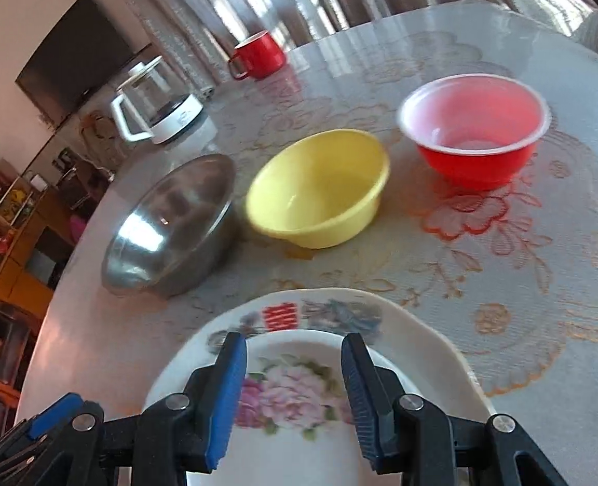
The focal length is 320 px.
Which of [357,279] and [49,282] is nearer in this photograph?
[357,279]

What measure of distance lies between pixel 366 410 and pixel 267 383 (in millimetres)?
102

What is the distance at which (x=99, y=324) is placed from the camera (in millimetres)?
342

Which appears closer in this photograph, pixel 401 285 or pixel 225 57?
pixel 401 285

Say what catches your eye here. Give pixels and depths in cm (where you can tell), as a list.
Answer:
- small flowered plate [294,454]
- glass kettle [158,109]
- red mug [259,54]: 57.7 cm
- red bowl [474,133]: 25.1 cm
- yellow bowl [318,189]: 30.0 cm
- steel bowl [176,231]: 34.7 cm

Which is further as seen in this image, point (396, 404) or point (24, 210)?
point (24, 210)

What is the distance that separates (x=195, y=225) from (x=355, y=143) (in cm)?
19.7

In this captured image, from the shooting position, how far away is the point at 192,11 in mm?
1382

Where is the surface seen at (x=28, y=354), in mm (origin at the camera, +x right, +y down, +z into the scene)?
(-2292, 922, 1844)

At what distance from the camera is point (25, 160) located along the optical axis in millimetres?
2073

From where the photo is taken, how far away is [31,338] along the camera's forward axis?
1.86 m

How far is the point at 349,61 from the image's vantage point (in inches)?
19.32

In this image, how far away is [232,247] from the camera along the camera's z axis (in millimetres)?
311

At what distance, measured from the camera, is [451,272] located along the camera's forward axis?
19.5 cm

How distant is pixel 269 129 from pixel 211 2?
4.962ft

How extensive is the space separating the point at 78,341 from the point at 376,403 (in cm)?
42.9

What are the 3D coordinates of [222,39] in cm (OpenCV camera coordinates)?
(-43.0, -117.6, 153.0)

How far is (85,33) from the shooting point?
1.39 m
